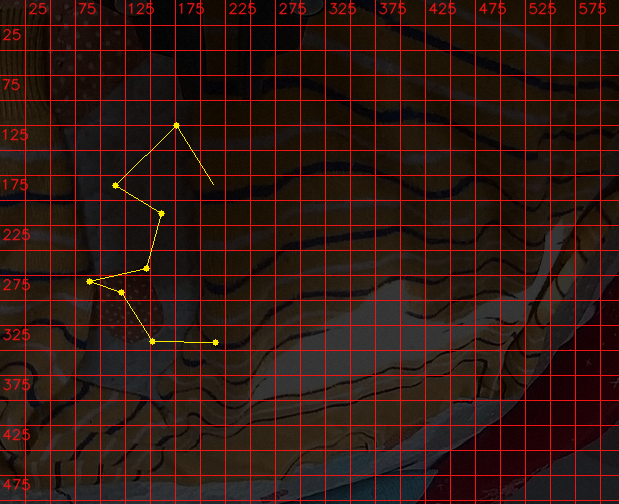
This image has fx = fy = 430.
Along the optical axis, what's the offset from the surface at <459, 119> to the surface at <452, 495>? 697 mm
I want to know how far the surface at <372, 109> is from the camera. 166 mm
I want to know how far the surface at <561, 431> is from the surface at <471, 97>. 768 mm
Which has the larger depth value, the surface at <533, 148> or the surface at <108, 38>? The surface at <533, 148>
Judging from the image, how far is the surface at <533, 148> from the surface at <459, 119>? 55 mm
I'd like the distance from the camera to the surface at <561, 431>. 671 mm
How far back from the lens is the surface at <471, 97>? 183 mm
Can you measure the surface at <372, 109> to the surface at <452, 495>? 1032 mm
